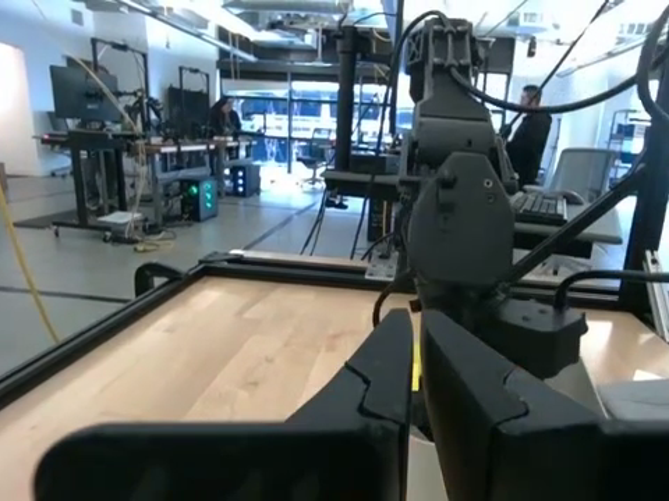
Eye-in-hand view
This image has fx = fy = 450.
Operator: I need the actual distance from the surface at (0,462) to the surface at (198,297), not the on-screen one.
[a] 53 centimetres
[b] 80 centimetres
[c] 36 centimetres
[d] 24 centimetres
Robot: [c] 36 centimetres
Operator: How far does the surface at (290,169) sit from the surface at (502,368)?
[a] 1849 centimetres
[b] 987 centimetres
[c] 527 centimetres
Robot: [c] 527 centimetres
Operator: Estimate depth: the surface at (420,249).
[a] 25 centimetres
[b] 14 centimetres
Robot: [a] 25 centimetres
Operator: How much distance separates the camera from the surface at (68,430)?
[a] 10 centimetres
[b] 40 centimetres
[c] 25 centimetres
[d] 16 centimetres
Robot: [b] 40 centimetres
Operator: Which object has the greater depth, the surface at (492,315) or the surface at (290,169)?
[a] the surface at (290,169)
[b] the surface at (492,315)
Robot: [a] the surface at (290,169)
